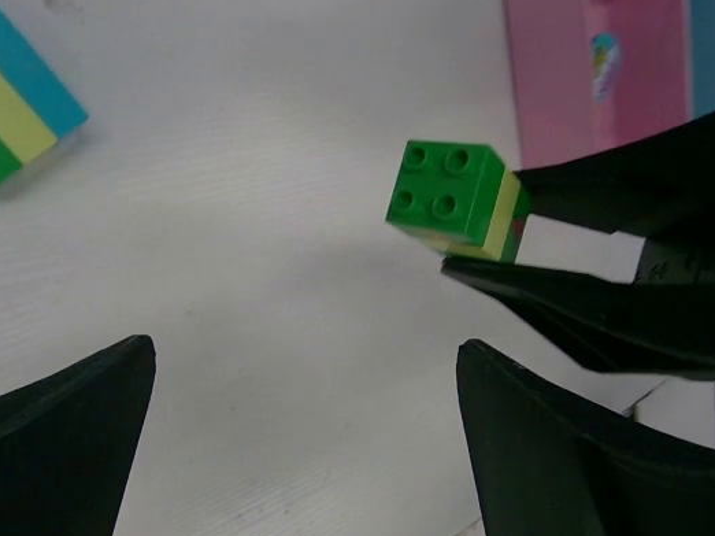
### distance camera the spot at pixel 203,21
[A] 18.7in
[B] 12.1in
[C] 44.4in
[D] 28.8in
[B]

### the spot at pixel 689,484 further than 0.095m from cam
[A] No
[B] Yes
[A]

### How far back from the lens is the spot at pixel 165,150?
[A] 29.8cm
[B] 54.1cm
[A]

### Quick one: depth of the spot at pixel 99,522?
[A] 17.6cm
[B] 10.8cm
[B]

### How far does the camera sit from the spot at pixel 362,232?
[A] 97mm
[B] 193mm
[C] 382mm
[C]

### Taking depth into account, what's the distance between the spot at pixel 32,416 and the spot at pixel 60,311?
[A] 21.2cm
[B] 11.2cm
[A]

